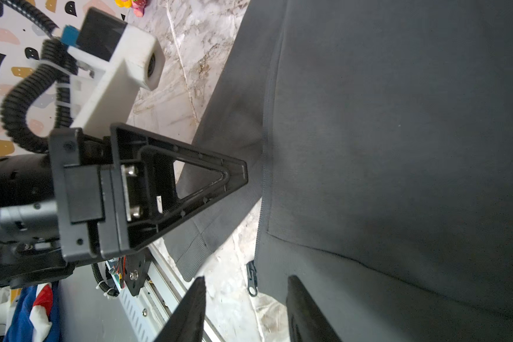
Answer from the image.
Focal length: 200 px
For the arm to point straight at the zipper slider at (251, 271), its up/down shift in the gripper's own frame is 0.072m down.
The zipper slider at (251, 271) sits 0.097m from the gripper's fingertips.
